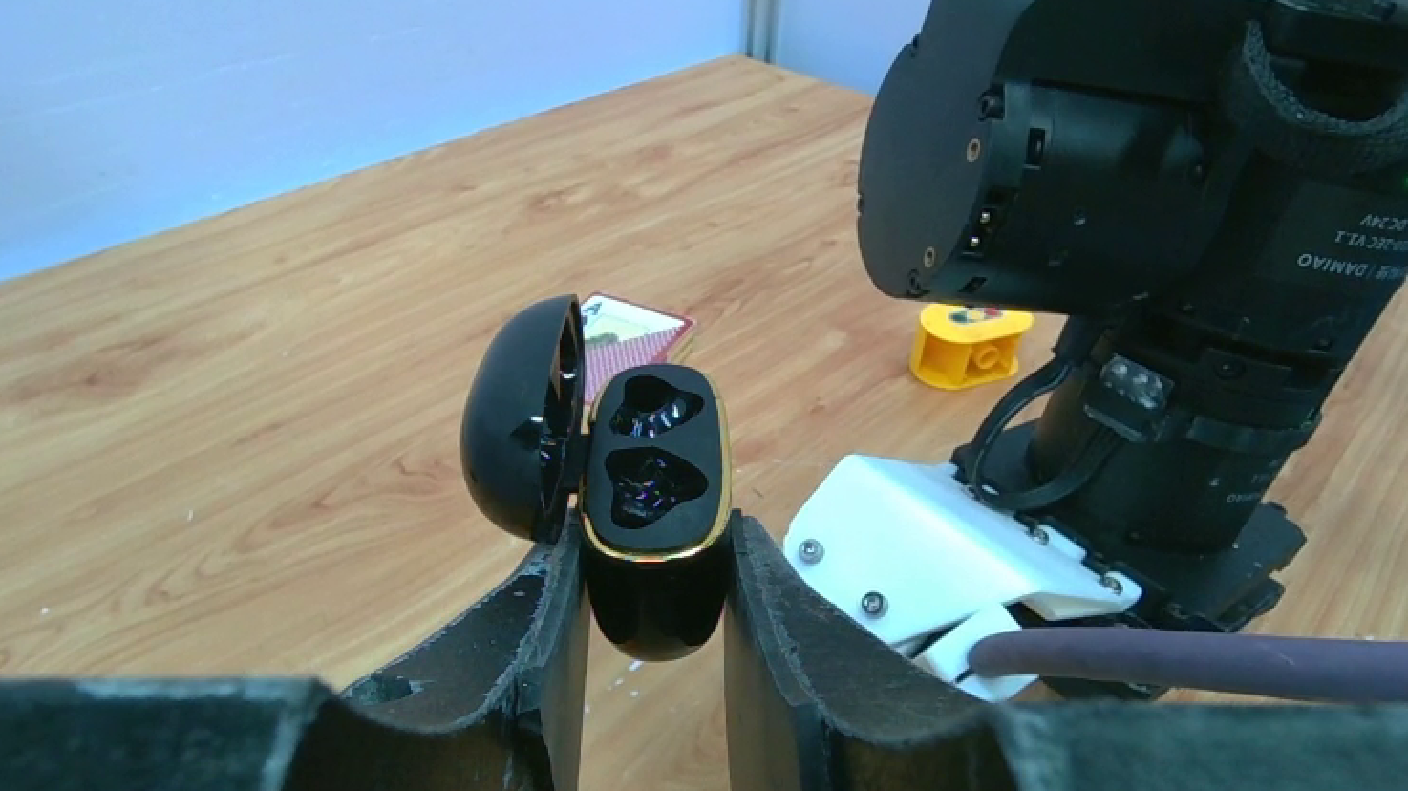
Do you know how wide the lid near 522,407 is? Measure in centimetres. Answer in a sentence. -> That'd be about 1.8 cm.
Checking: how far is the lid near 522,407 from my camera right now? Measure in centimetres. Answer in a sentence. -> It's 11.7 cm away.
